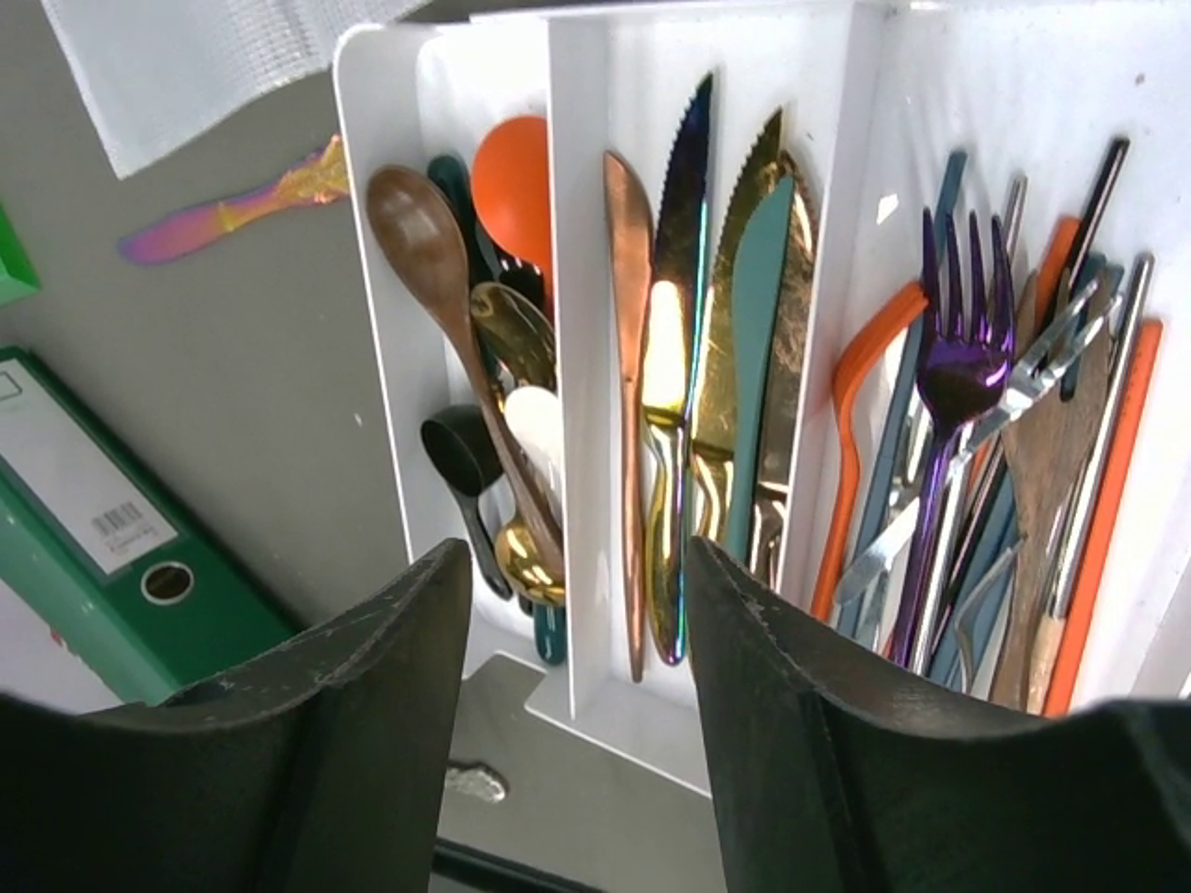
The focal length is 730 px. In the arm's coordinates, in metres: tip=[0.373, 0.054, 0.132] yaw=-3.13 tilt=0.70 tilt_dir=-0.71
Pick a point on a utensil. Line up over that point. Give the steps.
Utensil: pixel (415, 231)
Spot straight below the gripper: (758, 399)
Offset right in the picture: about -0.116 m
Offset up in the picture: about 0.044 m
Picture right, in the arm's axes = (cos(yaw), sin(yaw)) = (cos(-3.13), sin(-3.13)) = (-1.000, -0.012)
Picture up, in the arm's axes = (-sin(yaw), cos(yaw)) = (0.012, -1.000)
Move = offset right * picture right + offset up * picture up = -0.116 * (-1.000, -0.012) + 0.044 * (0.012, -1.000) = (0.117, -0.043) m
Goal = tip + move = (0.373, 0.054) + (0.117, -0.043) = (0.490, 0.011) m
Distance to move = sqrt(0.117^2 + (-0.043)^2) = 0.125 m
Already lined up (within 0.02 m)? 0.125 >= 0.02, so no
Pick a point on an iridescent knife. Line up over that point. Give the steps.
Iridescent knife: pixel (317, 181)
Spot straight below the gripper: (758, 399)
Offset right in the picture: about -0.201 m
Offset up in the picture: about 0.054 m
Picture right, in the arm's axes = (cos(yaw), sin(yaw)) = (cos(-3.13), sin(-3.13)) = (-1.000, -0.012)
Picture up, in the arm's axes = (-sin(yaw), cos(yaw)) = (0.012, -1.000)
Move = offset right * picture right + offset up * picture up = -0.201 * (-1.000, -0.012) + 0.054 * (0.012, -1.000) = (0.202, -0.052) m
Goal = tip + move = (0.373, 0.054) + (0.202, -0.052) = (0.575, 0.002) m
Distance to move = sqrt(0.202^2 + (-0.052)^2) = 0.209 m
Already lined up (within 0.02 m)? 0.209 >= 0.02, so no
